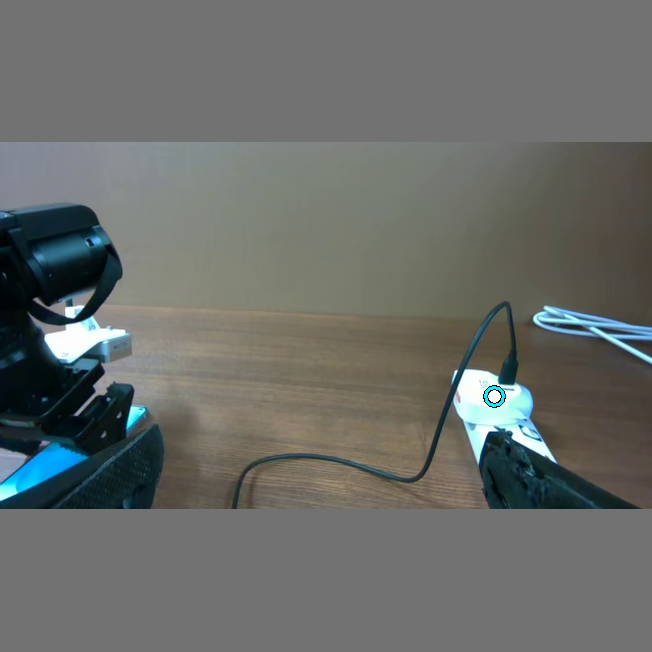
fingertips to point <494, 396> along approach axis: 19.6 centimetres
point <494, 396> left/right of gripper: right
